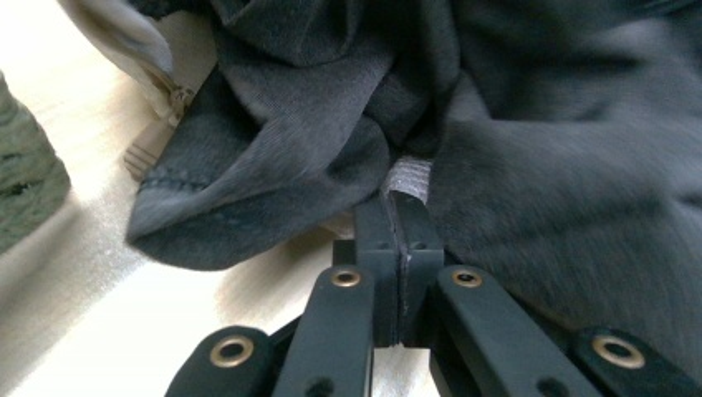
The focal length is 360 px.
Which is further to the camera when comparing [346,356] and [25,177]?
[25,177]

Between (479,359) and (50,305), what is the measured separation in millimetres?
93

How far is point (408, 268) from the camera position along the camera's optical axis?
0.238ft

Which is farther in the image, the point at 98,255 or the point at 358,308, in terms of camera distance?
the point at 98,255

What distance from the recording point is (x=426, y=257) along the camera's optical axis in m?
0.07

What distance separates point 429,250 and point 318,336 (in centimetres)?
2.9

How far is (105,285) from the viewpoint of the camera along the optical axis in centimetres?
8.7

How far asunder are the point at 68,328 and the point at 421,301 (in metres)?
0.08

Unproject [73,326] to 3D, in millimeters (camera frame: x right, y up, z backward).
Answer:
(-63, -30, -81)

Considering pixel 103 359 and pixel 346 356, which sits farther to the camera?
pixel 103 359

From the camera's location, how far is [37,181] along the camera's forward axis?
80mm

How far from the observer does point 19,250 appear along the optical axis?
85mm

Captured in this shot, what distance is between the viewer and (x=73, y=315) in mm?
83

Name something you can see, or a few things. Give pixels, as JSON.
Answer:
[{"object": "dark garment", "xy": [512, 166]}]

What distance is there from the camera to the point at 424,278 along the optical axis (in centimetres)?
7.3

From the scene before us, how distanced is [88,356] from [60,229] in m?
0.03

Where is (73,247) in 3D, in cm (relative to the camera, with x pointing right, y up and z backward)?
(-6.9, -1.2, -8.9)

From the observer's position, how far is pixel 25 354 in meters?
0.08
